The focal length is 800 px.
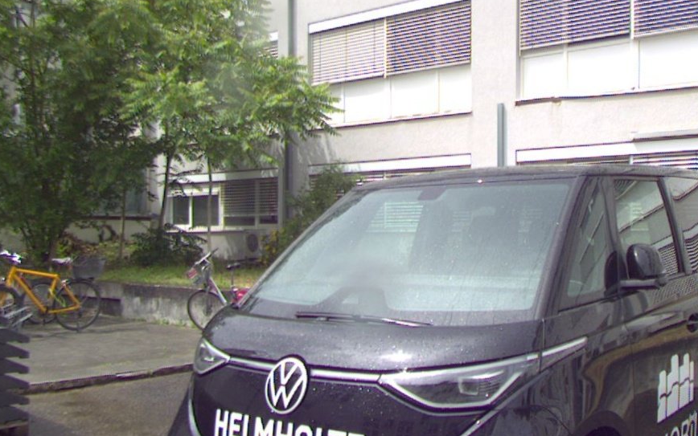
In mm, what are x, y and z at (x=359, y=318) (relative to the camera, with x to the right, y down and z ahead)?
(48, 403, 3312)

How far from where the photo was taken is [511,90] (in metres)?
14.6

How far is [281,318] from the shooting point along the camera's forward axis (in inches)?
142

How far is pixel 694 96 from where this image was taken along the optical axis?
491 inches

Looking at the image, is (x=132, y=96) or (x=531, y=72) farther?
(x=531, y=72)

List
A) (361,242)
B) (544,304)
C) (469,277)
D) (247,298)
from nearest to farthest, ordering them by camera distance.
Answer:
(544,304) → (247,298) → (361,242) → (469,277)

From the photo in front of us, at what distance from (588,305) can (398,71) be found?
13727mm

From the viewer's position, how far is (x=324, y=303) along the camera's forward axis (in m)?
3.52

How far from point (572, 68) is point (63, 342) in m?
9.38

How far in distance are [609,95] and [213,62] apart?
6895 millimetres

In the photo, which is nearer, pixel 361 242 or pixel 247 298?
pixel 247 298

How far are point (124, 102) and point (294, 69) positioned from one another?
3.21 m

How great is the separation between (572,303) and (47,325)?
35.1ft

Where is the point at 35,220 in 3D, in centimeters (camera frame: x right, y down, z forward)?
(-585, 4, 1515)

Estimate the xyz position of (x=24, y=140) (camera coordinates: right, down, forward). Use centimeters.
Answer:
(-611, -140, 1528)

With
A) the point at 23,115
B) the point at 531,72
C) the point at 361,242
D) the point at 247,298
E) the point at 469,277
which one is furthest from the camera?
the point at 23,115

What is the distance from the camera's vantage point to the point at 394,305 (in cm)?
320

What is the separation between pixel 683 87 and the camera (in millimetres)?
12594

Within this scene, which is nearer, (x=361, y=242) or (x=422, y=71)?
(x=361, y=242)

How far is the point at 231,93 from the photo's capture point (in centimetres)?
1488

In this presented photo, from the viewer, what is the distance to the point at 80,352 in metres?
9.45

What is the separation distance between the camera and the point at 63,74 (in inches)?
557

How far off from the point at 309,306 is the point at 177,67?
10.2 meters
